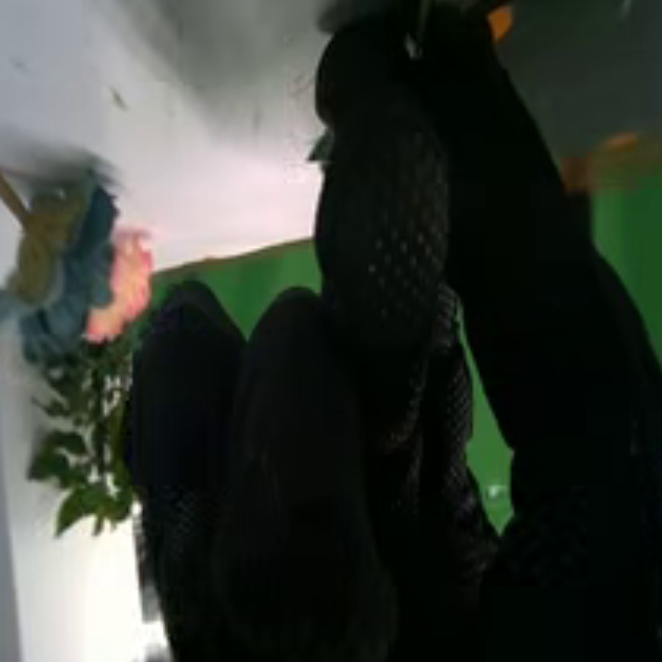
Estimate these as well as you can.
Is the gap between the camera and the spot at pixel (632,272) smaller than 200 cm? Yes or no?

Yes

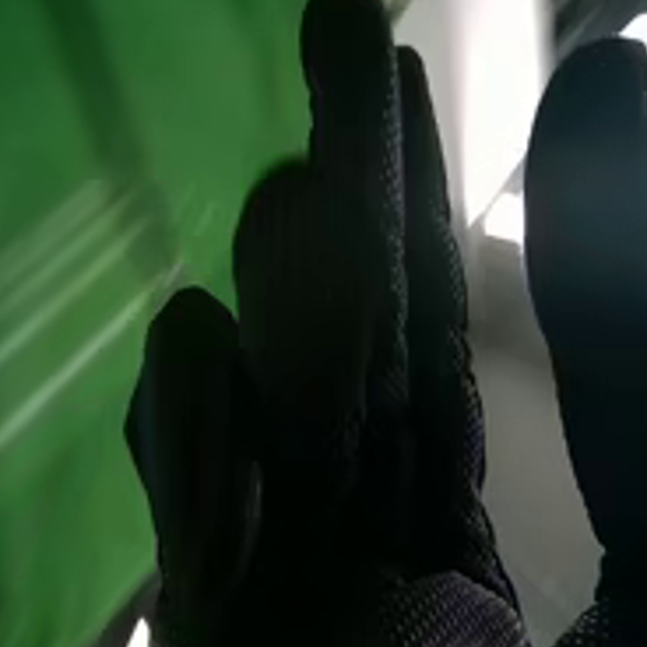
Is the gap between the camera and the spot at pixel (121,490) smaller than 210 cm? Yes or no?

Yes

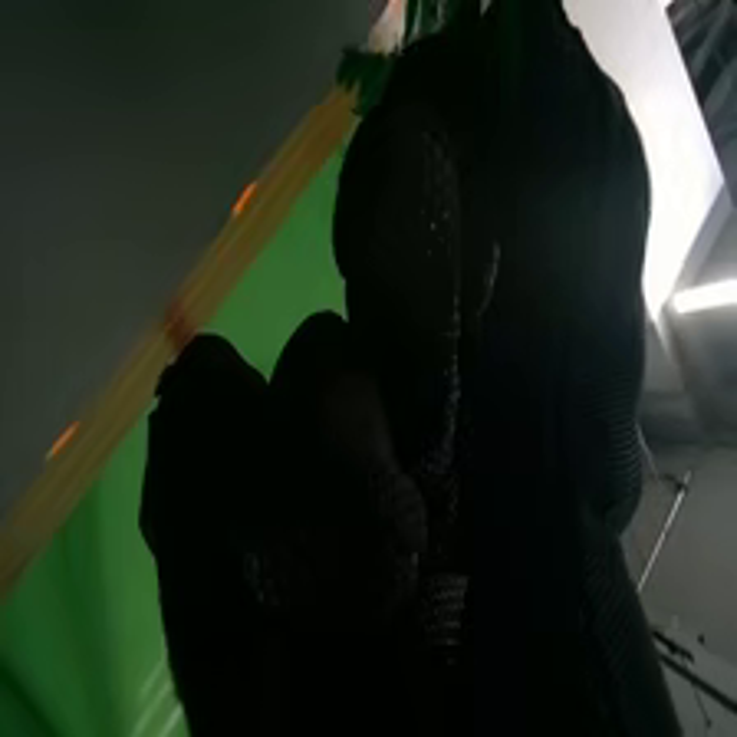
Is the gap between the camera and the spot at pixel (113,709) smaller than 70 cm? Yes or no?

No

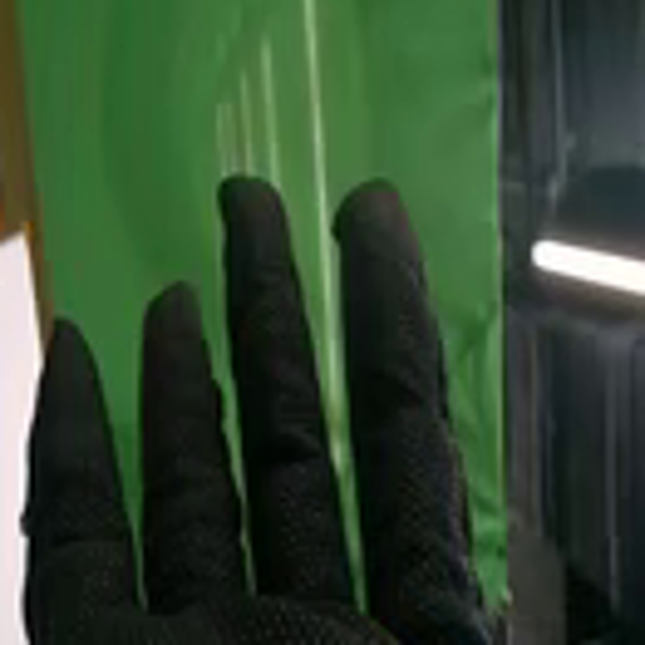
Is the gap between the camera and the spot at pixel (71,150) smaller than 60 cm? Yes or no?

No

